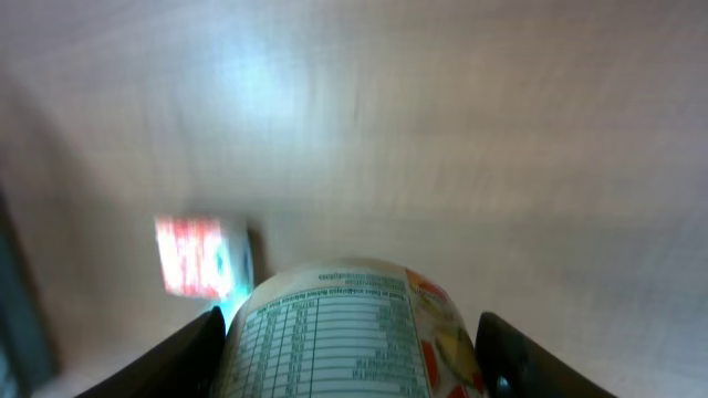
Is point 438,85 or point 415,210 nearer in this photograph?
point 438,85

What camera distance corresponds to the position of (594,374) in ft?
0.717

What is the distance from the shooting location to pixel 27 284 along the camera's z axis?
1.387ft

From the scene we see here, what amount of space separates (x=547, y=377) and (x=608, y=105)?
17.5 cm

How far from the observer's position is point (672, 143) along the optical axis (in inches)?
7.01

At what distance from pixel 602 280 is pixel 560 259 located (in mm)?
25

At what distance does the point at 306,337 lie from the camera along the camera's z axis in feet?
0.227

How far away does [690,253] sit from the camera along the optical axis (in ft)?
0.612

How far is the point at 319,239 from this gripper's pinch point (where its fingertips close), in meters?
0.171

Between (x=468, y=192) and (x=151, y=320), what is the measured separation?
33.0 cm

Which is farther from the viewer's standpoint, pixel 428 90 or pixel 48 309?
pixel 48 309

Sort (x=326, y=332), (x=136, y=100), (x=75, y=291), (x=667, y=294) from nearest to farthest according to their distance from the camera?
(x=326, y=332), (x=667, y=294), (x=136, y=100), (x=75, y=291)

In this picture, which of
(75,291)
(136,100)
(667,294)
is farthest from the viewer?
(75,291)

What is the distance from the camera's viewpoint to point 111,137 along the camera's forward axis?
31.4cm

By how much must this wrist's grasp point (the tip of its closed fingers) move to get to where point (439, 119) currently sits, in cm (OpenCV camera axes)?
(5.3, -8.1, 11.9)

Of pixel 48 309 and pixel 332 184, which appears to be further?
pixel 48 309

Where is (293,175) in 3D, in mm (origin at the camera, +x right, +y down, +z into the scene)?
(-41, -16, 258)

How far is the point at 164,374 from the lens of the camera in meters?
0.065

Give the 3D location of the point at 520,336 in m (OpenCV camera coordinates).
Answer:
(0.036, 0.030, 0.077)

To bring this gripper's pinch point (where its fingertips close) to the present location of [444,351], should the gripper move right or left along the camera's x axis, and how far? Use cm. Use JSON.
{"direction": "right", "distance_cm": 1.9}

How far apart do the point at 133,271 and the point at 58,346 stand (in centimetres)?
20.0

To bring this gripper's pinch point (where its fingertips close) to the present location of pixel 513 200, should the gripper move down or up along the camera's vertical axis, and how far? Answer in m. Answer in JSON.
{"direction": "up", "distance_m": 0.033}

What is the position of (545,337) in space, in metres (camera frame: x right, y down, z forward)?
(0.123, 0.088, 0.224)

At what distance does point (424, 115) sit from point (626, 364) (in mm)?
191

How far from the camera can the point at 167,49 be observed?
27.0cm

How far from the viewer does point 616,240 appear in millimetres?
197

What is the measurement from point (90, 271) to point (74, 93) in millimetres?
181
